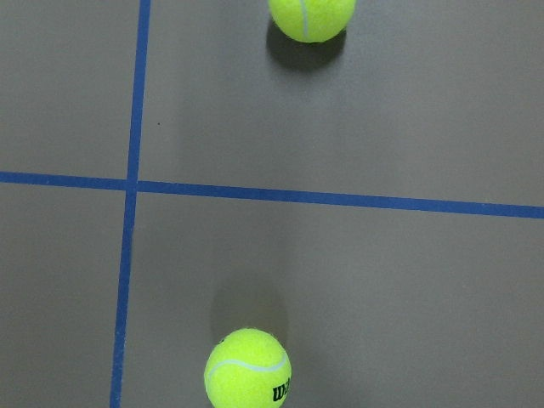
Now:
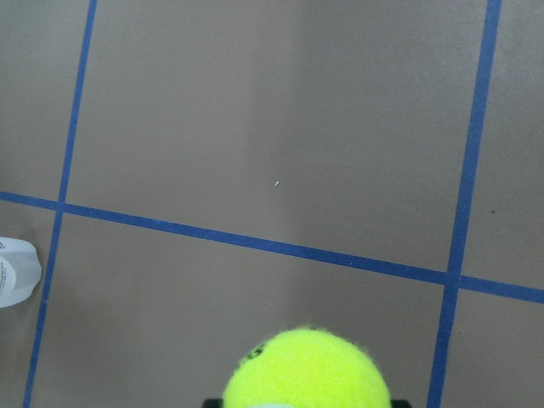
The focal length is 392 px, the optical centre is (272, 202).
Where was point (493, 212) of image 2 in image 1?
[159, 124]
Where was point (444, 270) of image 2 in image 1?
[126, 178]
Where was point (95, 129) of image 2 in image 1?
out of view
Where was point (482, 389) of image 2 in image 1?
[161, 272]
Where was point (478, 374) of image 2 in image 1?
[157, 261]
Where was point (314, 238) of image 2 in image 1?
[15, 163]
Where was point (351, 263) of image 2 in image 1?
[49, 182]
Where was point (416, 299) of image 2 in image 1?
[105, 206]
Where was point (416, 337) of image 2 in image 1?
[108, 238]
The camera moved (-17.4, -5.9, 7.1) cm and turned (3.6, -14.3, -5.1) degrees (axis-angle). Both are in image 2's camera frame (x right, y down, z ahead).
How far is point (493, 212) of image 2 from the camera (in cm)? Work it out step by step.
In image 1: (159, 124)
Lens distortion: small
With the camera's turn undone = (159, 124) rotated by (-3.6, 14.3, 5.1) degrees = (266, 147)
Shift in x = 266 - 493 = -227 px
Pixels from centre = 266 - 272 = -6 px
Depth = (focal length * move right - pixels from centre * move ahead) / shift = (392 * (-17.4) - (-6) * 7.1) / (-227) = (-6820.8 - (-42.6)) / (-227) = -6778.2 / (-227) = 29.9 cm
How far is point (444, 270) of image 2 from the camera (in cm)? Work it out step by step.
In image 1: (126, 178)
Lens distortion: small
With the camera's turn undone = (126, 178) rotated by (-3.6, 14.3, 5.1) degrees = (231, 196)
Shift in x = 231 - 444 = -213 px
Pixels from centre = 231 - 272 = -41 px
Depth = (focal length * move right - pixels from centre * move ahead) / shift = (392 * (-17.4) - (-41) * 7.1) / (-213) = (-6820.8 - (-291.1)) / (-213) = -6529.7 / (-213) = 30.7 cm
